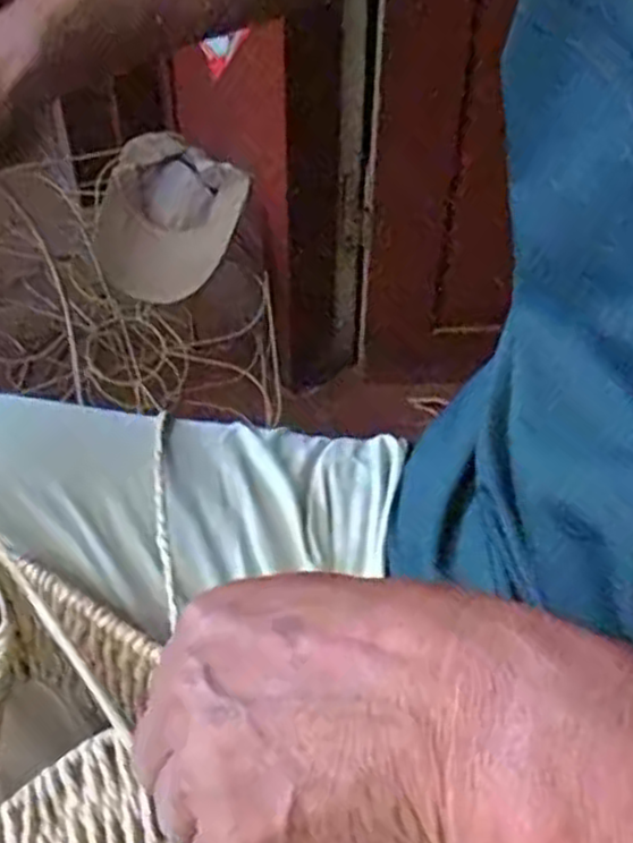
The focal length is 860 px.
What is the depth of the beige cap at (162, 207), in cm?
104.8
